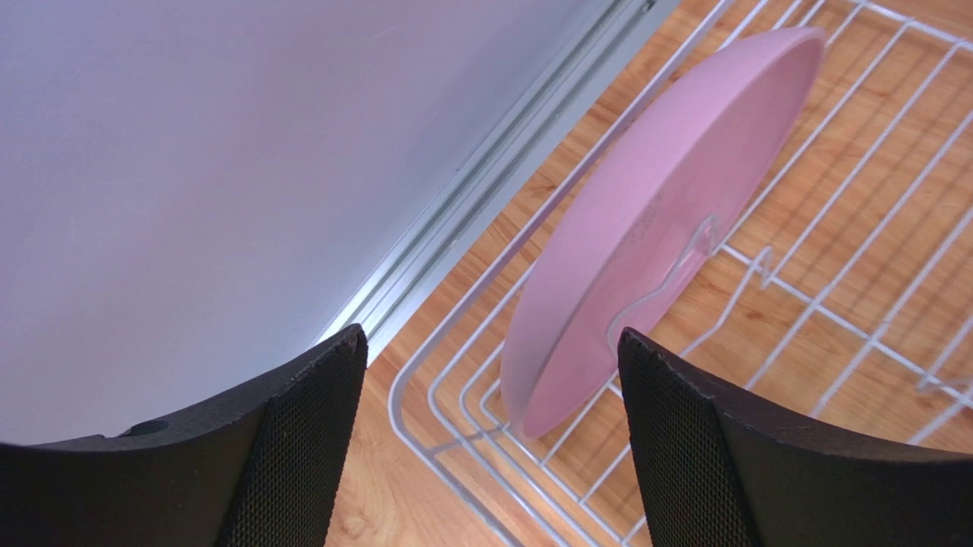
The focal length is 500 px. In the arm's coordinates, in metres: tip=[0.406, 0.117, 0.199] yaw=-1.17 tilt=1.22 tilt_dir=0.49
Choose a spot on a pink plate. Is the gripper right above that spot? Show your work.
Pink plate: pixel (697, 194)
Where the gripper would land: (502, 351)
Error right in the picture ≈ 0.078 m
Error up in the picture ≈ 0.078 m
Picture right, in the arm's axes = (cos(yaw), sin(yaw)) = (cos(-1.17), sin(-1.17)) = (0.390, -0.921)
Picture up, in the arm's axes = (-sin(yaw), cos(yaw)) = (0.921, 0.390)
Move = error right · picture right + error up · picture up = 0.078 · (0.390, -0.921) + 0.078 · (0.921, 0.390) = (0.102, -0.041) m
Goal = tip + move = (0.406, 0.117) + (0.102, -0.041) = (0.508, 0.076) m
Distance to move = √(0.102² + (-0.041)²) = 0.110 m
Lined up (within 0.02 m)? 0.110 ≥ 0.02, so no
